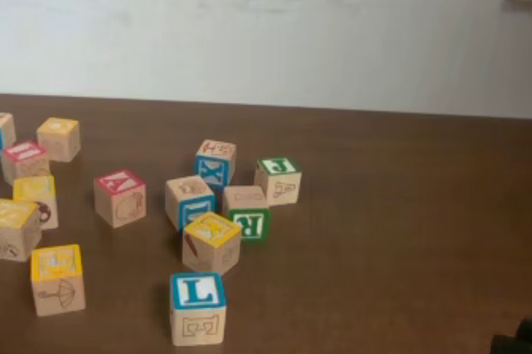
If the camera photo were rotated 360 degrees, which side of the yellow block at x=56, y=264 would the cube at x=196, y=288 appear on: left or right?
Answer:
right
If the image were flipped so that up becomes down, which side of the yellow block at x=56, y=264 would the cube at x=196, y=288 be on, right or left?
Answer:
right
